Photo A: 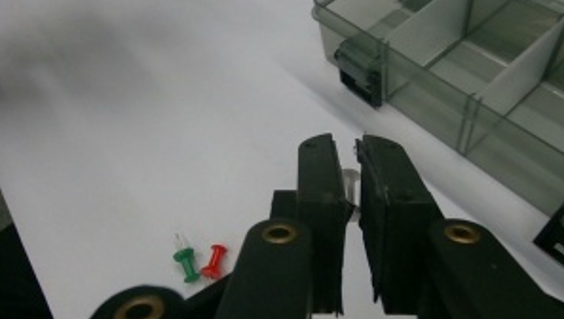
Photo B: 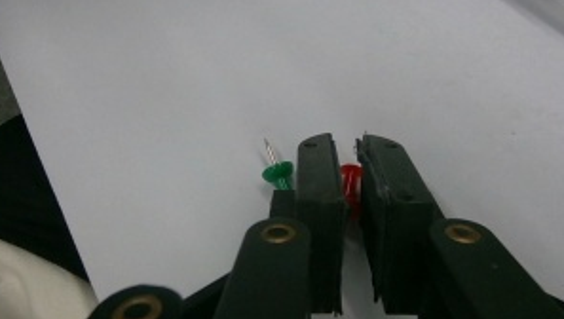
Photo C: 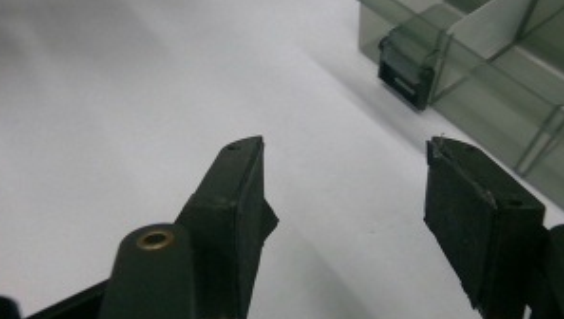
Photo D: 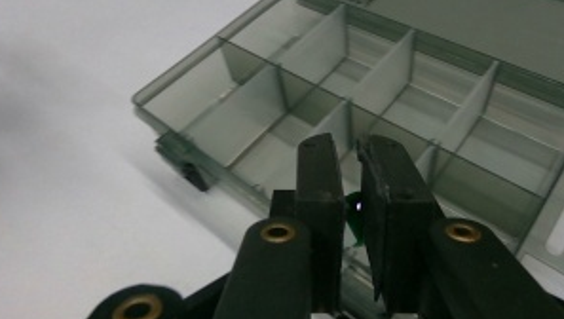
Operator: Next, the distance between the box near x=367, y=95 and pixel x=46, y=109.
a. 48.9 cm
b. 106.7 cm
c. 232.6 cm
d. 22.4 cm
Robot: d
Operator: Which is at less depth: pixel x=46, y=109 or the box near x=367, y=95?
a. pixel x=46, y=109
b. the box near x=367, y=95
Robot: b
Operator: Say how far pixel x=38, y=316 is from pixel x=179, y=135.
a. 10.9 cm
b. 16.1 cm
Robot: a
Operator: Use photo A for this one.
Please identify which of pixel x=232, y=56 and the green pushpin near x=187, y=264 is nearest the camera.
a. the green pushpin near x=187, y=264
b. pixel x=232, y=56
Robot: a
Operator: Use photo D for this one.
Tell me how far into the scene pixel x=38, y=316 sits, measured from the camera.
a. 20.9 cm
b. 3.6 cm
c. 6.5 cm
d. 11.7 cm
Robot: a
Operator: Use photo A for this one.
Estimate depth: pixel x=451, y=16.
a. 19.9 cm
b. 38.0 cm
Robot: a
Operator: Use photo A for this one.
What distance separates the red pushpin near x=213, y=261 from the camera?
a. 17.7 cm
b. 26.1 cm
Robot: a
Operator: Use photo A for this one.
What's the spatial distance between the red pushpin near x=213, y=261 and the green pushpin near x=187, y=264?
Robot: 1.1 cm
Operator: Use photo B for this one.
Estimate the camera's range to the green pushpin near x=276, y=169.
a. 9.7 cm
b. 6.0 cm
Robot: a
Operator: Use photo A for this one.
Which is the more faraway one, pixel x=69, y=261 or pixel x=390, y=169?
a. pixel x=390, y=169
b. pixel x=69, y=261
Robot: b
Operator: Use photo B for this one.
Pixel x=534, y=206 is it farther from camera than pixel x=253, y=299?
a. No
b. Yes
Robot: b
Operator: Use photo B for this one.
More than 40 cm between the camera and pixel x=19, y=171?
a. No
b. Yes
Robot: a
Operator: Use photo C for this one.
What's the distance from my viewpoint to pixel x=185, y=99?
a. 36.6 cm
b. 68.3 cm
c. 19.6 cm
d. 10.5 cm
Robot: c
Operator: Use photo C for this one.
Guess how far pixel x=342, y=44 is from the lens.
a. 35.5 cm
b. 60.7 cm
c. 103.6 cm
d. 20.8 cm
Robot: d
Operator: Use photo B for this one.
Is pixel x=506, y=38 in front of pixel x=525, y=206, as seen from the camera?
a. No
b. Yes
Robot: a
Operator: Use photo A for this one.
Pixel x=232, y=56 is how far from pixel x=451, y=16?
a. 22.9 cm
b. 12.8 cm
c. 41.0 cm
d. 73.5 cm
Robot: b
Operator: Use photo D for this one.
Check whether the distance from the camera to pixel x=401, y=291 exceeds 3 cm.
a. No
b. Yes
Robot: b
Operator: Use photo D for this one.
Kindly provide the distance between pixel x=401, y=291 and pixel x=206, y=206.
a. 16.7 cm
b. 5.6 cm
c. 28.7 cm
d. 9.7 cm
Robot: a
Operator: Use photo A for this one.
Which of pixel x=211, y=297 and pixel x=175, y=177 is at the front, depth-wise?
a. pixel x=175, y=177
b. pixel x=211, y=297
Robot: b
